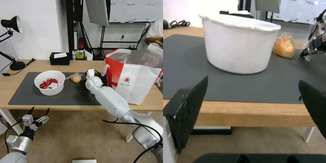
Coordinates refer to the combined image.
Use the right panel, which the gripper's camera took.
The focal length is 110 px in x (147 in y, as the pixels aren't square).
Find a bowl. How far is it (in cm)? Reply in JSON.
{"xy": [237, 45], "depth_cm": 25.0}
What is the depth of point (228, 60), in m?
0.271
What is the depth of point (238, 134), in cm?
114.0
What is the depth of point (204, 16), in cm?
24.8
